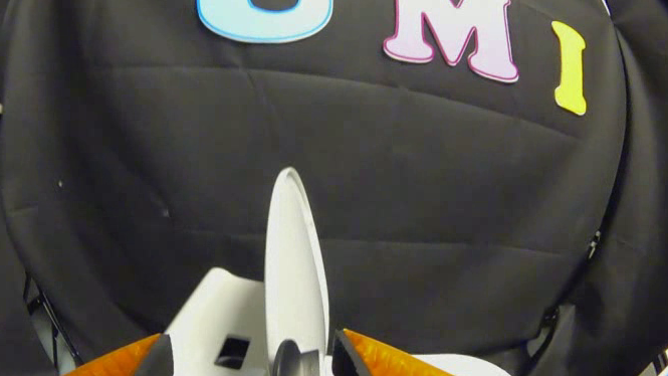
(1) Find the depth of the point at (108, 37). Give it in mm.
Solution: Around 526 millimeters.
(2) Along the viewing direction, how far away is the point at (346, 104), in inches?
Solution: Its depth is about 25.9 inches.
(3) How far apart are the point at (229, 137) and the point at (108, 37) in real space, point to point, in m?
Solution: Looks like 0.392 meters.
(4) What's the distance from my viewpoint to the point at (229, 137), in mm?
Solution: The depth is 636 millimeters.
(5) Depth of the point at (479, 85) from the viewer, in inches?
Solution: About 27.2 inches from the camera.
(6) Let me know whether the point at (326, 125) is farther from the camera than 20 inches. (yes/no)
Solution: yes
